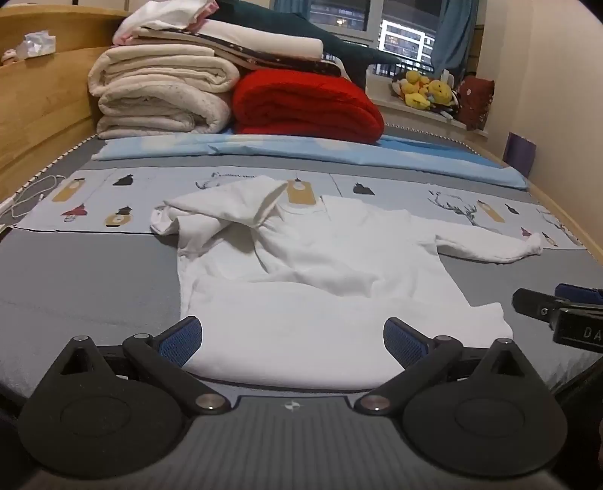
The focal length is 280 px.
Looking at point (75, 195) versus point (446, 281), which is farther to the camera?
point (75, 195)

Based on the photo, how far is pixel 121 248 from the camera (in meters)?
0.417

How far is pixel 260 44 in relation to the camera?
822mm

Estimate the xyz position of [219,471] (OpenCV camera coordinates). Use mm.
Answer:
(-14, 40, 38)

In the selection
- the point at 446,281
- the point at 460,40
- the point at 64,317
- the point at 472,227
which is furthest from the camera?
the point at 460,40

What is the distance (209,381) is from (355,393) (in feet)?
0.522

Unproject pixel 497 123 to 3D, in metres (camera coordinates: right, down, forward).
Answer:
(1.304, -0.820, 1.308)

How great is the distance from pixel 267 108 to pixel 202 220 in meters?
0.645

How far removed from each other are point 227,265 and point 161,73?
0.838 m

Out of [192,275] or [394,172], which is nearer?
[192,275]

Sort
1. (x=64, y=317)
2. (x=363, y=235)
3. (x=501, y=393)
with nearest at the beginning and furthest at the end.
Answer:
1. (x=501, y=393)
2. (x=64, y=317)
3. (x=363, y=235)

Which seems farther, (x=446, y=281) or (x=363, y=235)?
(x=363, y=235)

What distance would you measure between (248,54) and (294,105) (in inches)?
10.99

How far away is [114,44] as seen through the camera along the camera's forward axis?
720mm

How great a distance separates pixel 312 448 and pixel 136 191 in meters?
0.666

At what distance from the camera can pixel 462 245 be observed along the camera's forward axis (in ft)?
1.616

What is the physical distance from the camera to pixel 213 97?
844 millimetres

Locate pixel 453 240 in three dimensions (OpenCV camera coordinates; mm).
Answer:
(319, -23, 496)

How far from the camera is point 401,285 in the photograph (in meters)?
0.408

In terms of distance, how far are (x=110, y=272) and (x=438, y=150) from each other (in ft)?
4.474

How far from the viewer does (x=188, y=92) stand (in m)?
0.795

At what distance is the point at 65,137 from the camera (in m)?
0.705

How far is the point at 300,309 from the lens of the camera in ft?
1.136
